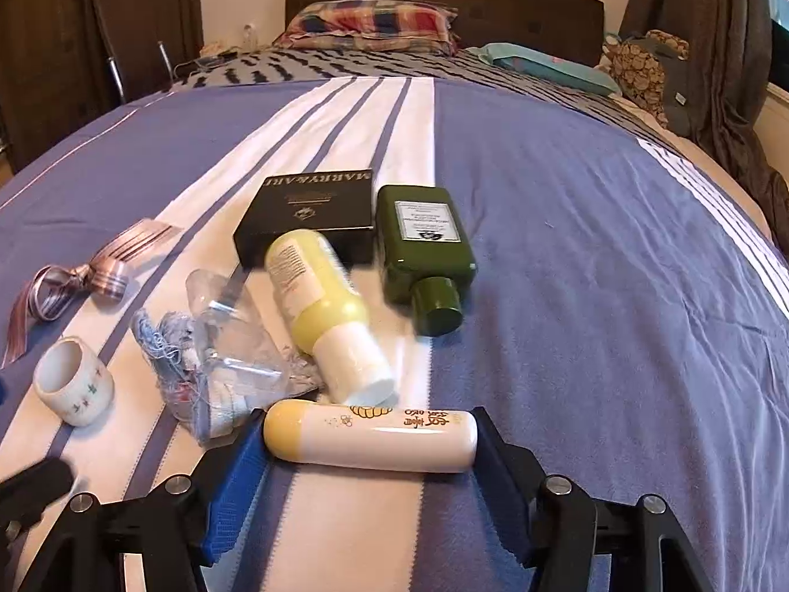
the green lotion bottle est. width (meters):
0.041
